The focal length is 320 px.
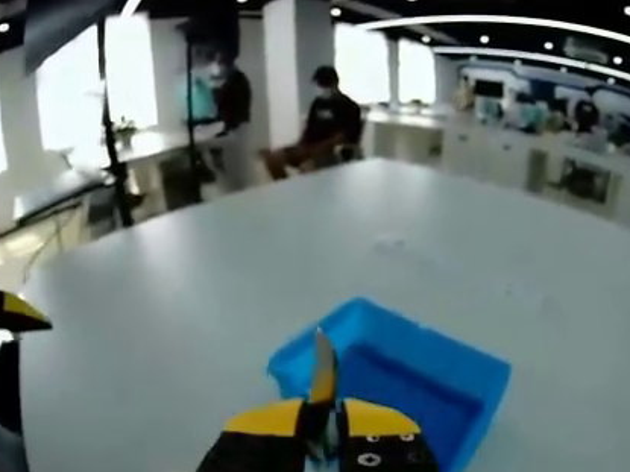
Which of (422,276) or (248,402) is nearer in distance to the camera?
(248,402)

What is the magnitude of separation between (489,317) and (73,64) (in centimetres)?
445.5

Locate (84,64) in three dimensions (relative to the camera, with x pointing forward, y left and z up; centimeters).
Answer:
(273.1, 279.6, 208.7)

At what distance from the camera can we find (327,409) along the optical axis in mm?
85

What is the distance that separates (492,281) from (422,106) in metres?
4.975

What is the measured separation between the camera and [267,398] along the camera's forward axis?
0.879 feet

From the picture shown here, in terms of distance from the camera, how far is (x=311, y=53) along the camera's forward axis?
3.401m

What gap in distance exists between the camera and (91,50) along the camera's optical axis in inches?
107.44

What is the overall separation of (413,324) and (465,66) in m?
5.941

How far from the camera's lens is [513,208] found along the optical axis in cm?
69.3

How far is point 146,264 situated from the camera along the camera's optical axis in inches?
19.81

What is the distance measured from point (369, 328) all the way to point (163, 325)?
9.87 inches

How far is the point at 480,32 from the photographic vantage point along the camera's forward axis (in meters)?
4.101

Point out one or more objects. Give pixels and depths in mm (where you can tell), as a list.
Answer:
- tweezers [324, 375]
- container [396, 378]: 280 mm

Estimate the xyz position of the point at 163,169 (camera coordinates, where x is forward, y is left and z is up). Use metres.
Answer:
(2.610, 1.356, 0.600)

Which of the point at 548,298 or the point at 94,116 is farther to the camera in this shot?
the point at 94,116

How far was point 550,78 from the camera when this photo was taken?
3589 mm

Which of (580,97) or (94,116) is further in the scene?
(580,97)
